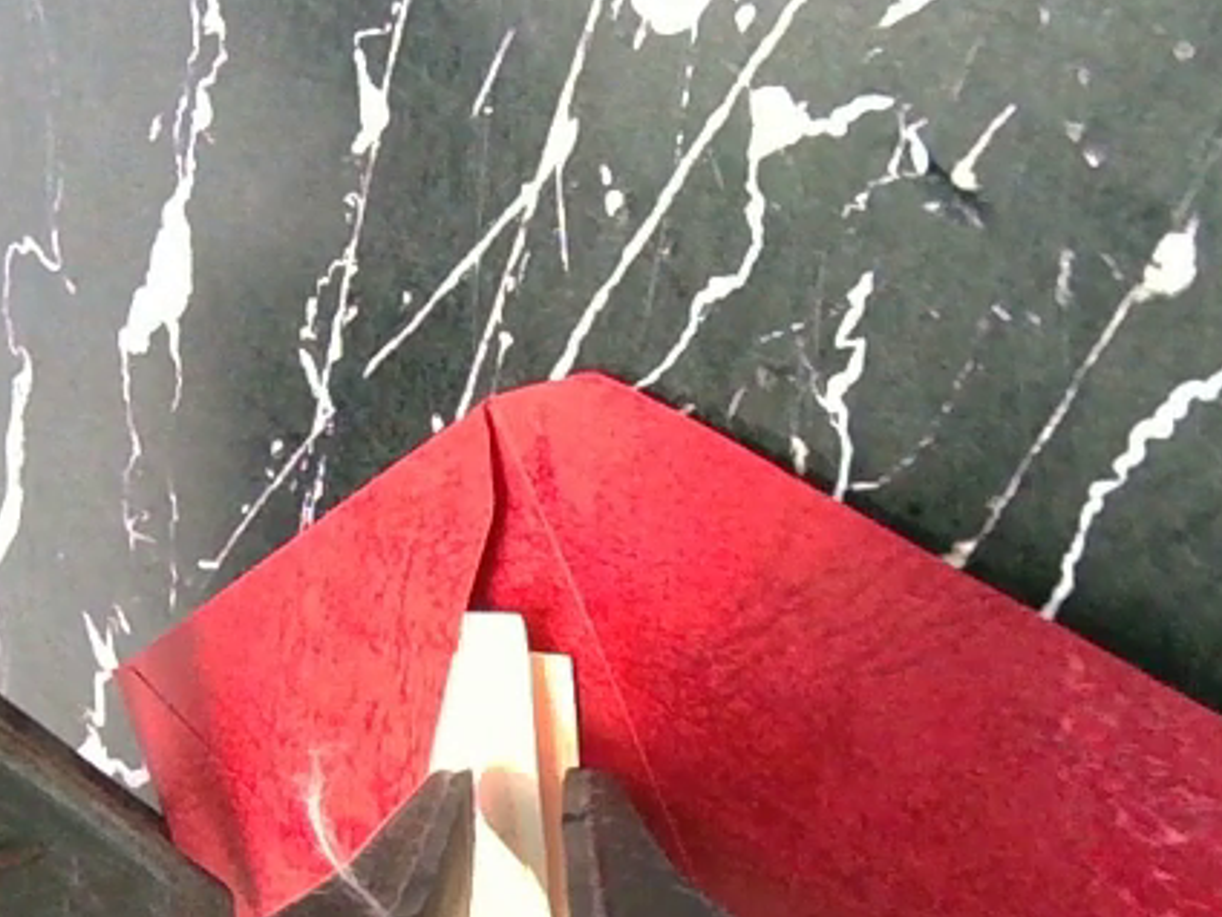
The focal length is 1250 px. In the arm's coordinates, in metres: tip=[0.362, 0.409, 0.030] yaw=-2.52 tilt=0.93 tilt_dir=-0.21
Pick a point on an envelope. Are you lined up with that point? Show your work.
Envelope: pixel (935, 791)
Going straight down, the gripper lands at: (515, 792)
Error right in the picture ~ 0.051 m
Error up in the picture ~ 0.011 m
Picture right, in the arm's axes = (cos(yaw), sin(yaw)) = (cos(-2.52), sin(-2.52)) = (-0.813, -0.582)
Picture up, in the arm's axes = (-sin(yaw), cos(yaw)) = (0.582, -0.813)
Move = error right * picture right + error up * picture up = 0.051 * (-0.813, -0.582) + 0.011 * (0.582, -0.813) = (-0.035, -0.039) m
Goal = tip + move = (0.362, 0.409) + (-0.035, -0.039) = (0.327, 0.370) m
Distance to move = sqrt((-0.035)**2 + (-0.039)**2) = 0.052 m
Lined up (within 0.02 m)? 0.052 >= 0.02, so no
